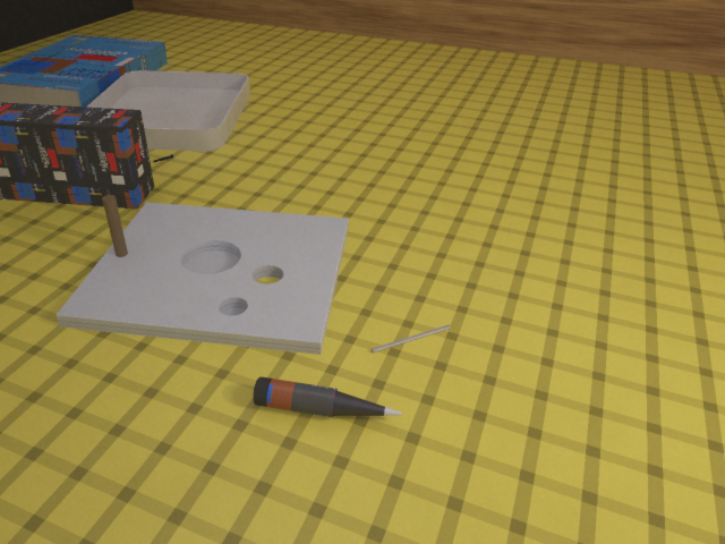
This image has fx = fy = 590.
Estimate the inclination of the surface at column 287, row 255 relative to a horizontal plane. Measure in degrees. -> Around 0 deg
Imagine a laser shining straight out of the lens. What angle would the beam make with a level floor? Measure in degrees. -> Around 36 deg
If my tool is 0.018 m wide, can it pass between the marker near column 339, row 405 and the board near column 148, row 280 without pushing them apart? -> Yes
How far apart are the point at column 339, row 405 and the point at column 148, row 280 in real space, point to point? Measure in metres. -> Around 0.197 m
